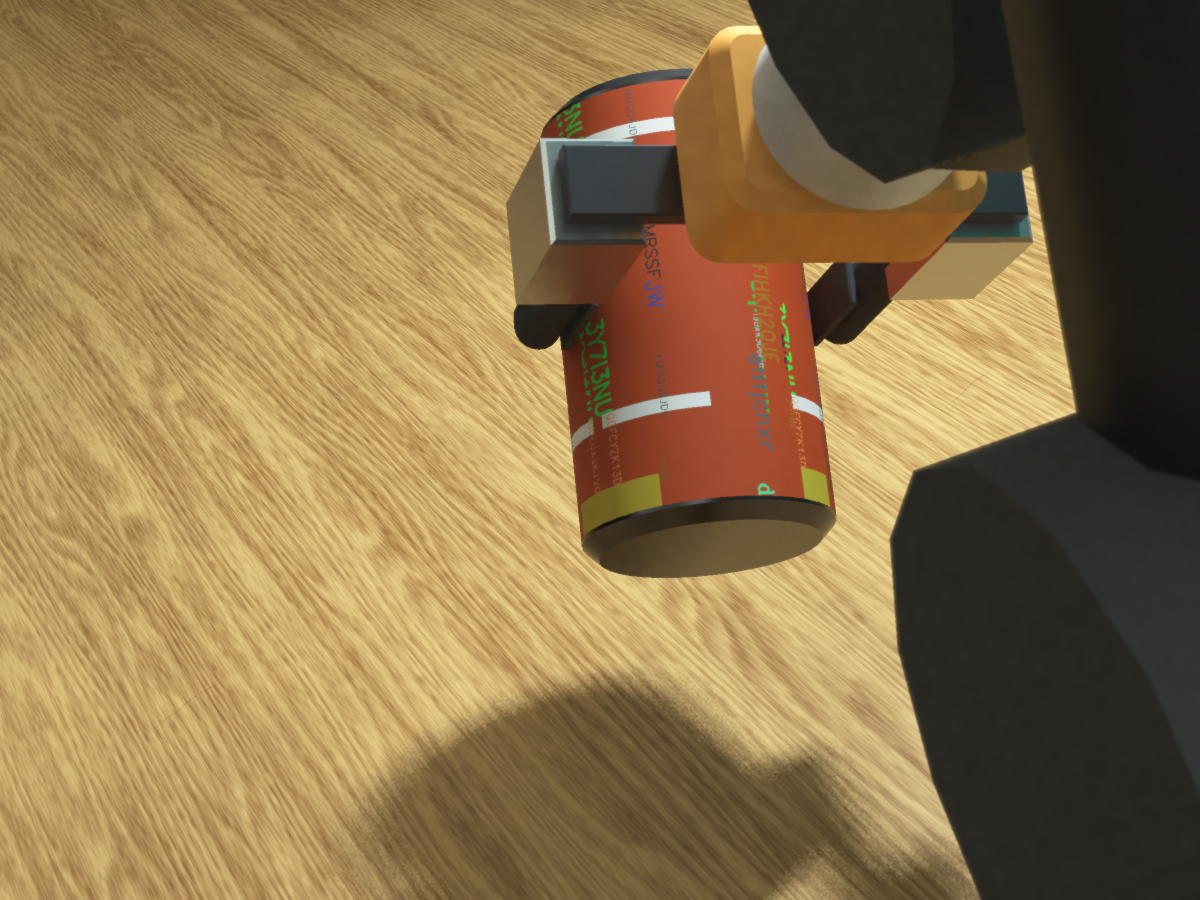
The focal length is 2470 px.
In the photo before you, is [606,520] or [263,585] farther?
[263,585]

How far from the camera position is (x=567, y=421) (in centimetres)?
89.2

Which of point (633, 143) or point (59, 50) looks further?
point (59, 50)

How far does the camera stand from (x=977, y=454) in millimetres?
332

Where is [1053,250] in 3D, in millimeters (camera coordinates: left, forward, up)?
(-58, 314, 25)

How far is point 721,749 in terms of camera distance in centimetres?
68.5

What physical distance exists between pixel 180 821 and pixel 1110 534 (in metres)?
0.460

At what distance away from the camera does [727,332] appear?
0.617 m

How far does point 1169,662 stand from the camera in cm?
28.8

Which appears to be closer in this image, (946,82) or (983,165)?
(946,82)

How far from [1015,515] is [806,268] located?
66.4cm

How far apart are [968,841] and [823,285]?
0.945 feet

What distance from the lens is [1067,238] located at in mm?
309

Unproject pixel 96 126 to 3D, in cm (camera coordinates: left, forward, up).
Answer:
(27.5, 134.7, 17.7)

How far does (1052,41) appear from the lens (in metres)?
0.295

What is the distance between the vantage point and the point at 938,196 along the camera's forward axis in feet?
1.729

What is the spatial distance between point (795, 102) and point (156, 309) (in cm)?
62.8
